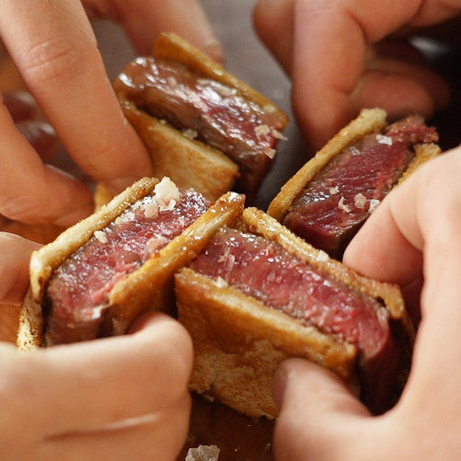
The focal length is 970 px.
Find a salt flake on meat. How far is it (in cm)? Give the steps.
Location: (166, 195)
Edges: (165, 177), (167, 210)
Span in pixels = sqrt((167 - 165)^2 + (210 - 177)^2) = 33 px
Real span: about 1.0 cm
Depth = focal length * real span / span in pixels = 970 * 1.0 / 33 = 29.4 cm
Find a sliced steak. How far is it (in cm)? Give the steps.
Location: (307, 301)
Edges: (213, 238), (397, 361)
Span in pixels = sqrt((397 - 213)^2 + (361 - 238)^2) = 221 px
Real span: about 6.2 cm
Depth = focal length * real span / span in pixels = 970 * 6.2 / 221 = 27.2 cm
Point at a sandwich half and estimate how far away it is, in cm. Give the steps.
Location: (288, 317)
Edges: (175, 286), (409, 352)
Span in pixels = sqrt((409 - 175)^2 + (352 - 286)^2) = 243 px
Real span: about 6.8 cm
Depth = focal length * real span / span in pixels = 970 * 6.8 / 243 = 27.1 cm
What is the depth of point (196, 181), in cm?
34.4
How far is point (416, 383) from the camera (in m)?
0.236
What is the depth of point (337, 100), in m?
0.362
